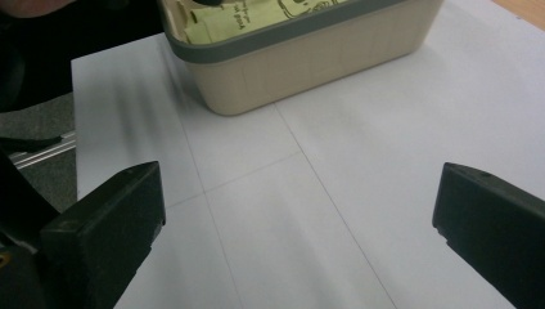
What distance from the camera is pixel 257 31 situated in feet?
0.66

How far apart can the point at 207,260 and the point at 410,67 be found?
10.58 inches

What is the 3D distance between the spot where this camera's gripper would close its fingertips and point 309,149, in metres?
0.14

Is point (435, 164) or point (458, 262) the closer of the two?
point (458, 262)

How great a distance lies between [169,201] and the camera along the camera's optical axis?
236 mm

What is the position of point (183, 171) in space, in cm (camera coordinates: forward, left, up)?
(24.9, 7.9, -1.6)

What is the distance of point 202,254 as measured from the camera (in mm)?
209

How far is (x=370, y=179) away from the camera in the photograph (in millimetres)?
228

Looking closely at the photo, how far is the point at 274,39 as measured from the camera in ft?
0.69

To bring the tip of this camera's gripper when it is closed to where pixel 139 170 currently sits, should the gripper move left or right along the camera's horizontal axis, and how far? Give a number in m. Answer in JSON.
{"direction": "left", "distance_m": 0.049}

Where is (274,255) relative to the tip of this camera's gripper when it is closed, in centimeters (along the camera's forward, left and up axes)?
(9.2, 0.7, -6.8)

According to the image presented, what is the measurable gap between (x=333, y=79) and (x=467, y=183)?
221mm

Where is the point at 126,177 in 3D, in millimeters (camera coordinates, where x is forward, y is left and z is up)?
(80, 42, -7)

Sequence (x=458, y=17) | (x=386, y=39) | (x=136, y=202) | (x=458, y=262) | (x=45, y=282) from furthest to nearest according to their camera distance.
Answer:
(x=458, y=17) → (x=386, y=39) → (x=458, y=262) → (x=136, y=202) → (x=45, y=282)

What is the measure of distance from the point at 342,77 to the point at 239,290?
0.723ft

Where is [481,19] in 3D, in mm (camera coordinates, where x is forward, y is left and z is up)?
(319, -241, 154)

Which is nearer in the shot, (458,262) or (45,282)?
(45,282)

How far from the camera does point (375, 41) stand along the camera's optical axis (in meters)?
0.26

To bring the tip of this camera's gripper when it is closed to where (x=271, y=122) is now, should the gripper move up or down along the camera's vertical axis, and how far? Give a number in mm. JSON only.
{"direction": "up", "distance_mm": 36}

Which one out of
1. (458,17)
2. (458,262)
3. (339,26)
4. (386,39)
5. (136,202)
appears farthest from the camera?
(458,17)

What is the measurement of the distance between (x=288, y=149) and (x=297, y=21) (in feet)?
0.34

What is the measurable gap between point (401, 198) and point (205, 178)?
162 millimetres

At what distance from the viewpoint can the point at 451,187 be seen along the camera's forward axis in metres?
0.08

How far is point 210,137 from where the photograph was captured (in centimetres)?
26.7

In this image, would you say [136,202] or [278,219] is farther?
[278,219]

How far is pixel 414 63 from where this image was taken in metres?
0.29

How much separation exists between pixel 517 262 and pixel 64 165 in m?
1.35
